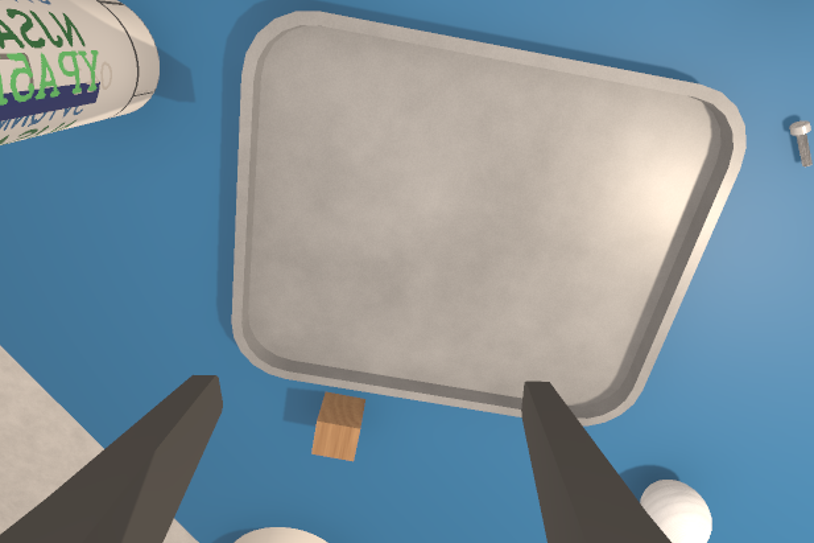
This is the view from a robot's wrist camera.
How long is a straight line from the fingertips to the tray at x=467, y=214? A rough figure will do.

approximately 0.15 m

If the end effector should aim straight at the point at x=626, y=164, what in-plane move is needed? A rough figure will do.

0.11 m right, 0.03 m up

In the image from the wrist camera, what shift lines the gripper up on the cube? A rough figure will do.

0.03 m left, 0.12 m down

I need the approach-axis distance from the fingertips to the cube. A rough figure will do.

approximately 0.12 m

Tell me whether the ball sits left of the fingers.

nope

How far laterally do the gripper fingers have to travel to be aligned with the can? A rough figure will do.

0.11 m left

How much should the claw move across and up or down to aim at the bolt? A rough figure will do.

0.19 m right, 0.04 m up

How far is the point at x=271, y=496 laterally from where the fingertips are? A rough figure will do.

0.09 m left

